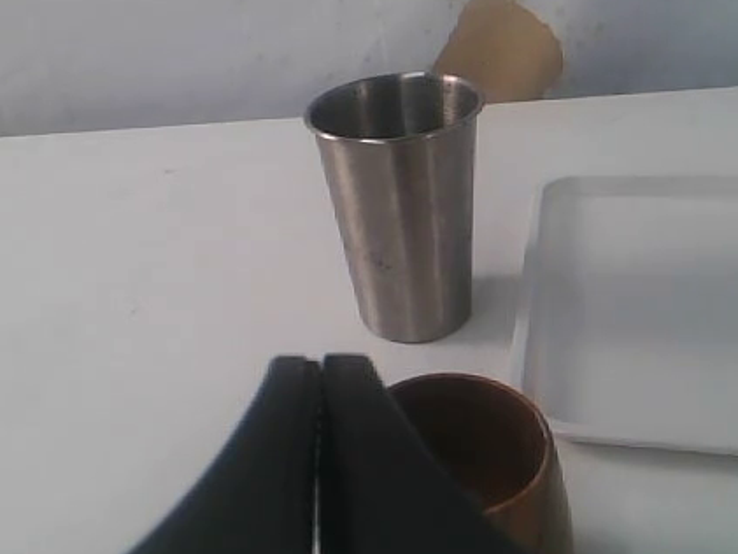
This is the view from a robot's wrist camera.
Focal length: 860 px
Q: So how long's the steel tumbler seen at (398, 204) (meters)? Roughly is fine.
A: Best guess, 0.14 meters.
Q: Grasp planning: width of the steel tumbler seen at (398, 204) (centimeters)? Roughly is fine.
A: About 7 centimeters.
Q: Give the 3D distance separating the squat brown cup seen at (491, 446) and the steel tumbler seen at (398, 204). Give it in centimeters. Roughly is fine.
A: 12 centimeters
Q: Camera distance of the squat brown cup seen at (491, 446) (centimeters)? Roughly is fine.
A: Maybe 29 centimeters.
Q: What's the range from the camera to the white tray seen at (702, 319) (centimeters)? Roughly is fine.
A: 42 centimeters, roughly.
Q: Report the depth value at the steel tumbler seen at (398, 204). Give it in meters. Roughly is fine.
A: 0.38 meters, roughly.
